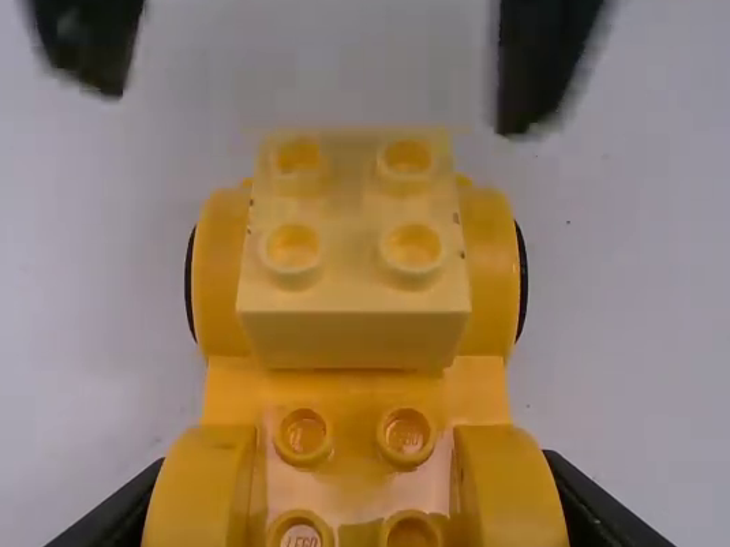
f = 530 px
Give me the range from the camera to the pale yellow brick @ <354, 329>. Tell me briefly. The pale yellow brick @ <354, 329> sits 7.4 cm from the camera.
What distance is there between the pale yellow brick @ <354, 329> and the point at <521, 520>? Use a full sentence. The real-world distance between the pale yellow brick @ <354, 329> and the point at <521, 520> is approximately 3.3 cm.
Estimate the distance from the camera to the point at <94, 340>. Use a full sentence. The point at <94, 340> appears at a camera distance of 11.3 cm.
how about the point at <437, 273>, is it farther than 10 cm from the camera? No.
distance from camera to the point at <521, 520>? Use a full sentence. The point at <521, 520> lies at roughly 6.7 cm from the camera.
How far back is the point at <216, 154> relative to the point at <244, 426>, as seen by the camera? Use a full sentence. From the camera, the point at <216, 154> is more distant than the point at <244, 426> by 5.5 cm.
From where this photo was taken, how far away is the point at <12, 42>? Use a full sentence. The picture puts the point at <12, 42> at a depth of 16.0 cm.
